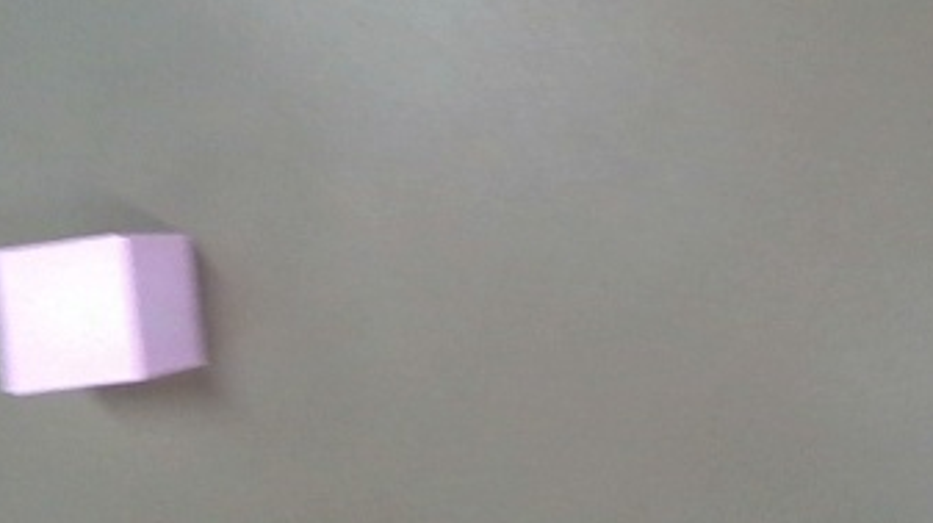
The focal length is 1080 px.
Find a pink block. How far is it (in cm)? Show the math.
Pixel: (92, 308)
Edges: (88, 239), (104, 385)
Size in pixels = √((104 - 88)² + (385 - 239)²) = 147 px
Actual size ≈ 6.2 cm
Distance from the camera = focal length × actual size / size in pixels = 1080 × 6.2 / 147 = 45.6 cm
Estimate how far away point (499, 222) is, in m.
0.500
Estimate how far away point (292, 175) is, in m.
0.506
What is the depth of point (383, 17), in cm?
50.5
